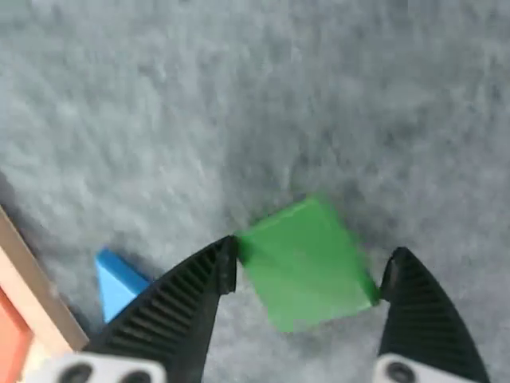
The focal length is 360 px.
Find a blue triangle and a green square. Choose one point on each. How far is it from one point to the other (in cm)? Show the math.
Blue triangle: at (117, 280), depth ≈ 12.5 cm
Green square: at (307, 263), depth ≈ 12.0 cm
Difference across the image ≈ 6.6 cm
Depth difference = 12.5 − 12.0 = 0.5 cm
Total distance = √(difference across the image² + depth difference²) = √(6.6² + 0.5²) = 6.6 cm
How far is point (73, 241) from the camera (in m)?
0.13
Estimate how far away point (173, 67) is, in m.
0.11
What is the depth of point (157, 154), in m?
0.12
